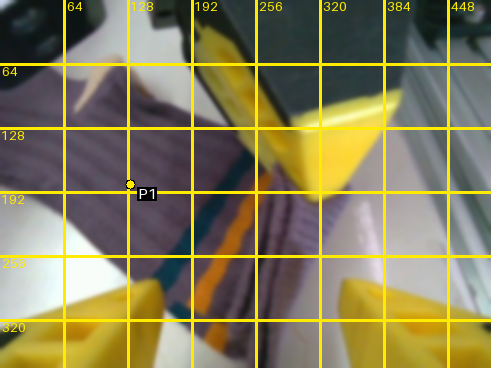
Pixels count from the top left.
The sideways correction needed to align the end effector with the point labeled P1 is 62 mm to the left.
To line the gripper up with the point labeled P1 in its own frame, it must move 4 mm up.
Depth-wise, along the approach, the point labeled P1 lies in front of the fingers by 71 mm.
